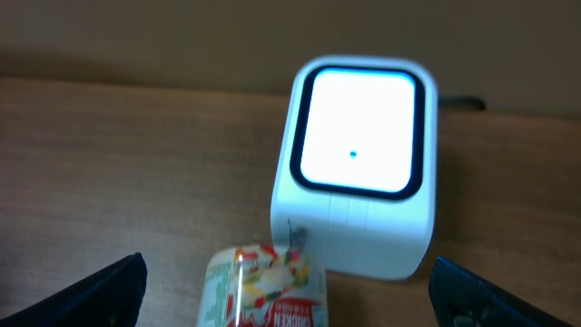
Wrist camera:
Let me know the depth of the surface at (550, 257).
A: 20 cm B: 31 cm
A
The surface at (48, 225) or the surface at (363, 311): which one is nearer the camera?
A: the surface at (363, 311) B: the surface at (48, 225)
A
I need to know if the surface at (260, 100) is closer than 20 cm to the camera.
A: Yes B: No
B
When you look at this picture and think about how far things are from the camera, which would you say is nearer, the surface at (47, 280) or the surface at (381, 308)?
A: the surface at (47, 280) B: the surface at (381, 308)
B
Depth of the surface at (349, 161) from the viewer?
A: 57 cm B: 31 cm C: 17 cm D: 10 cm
C
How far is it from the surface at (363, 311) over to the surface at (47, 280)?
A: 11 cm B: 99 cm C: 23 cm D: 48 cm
C
